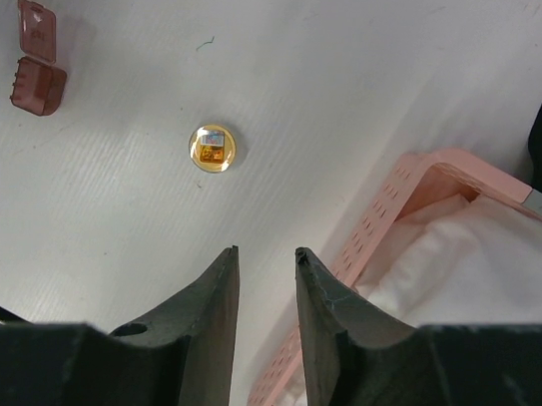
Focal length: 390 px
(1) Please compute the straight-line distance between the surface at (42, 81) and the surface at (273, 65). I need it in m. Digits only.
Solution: 0.174
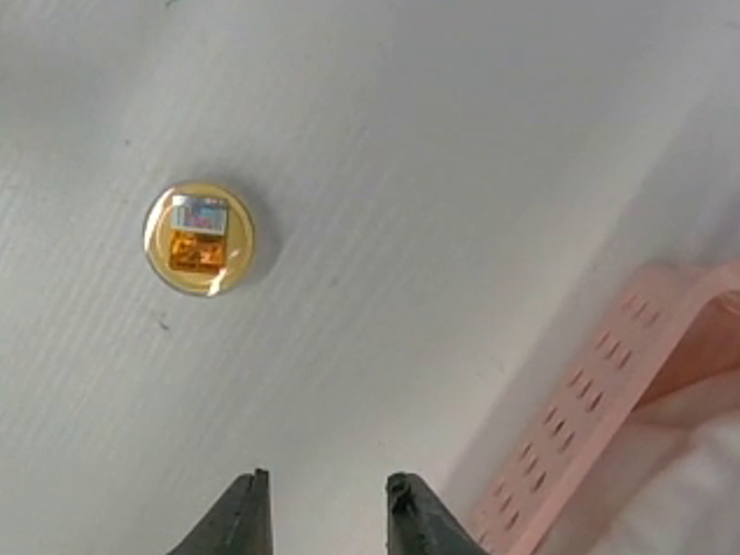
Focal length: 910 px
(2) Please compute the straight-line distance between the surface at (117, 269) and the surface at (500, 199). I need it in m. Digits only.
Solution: 0.134
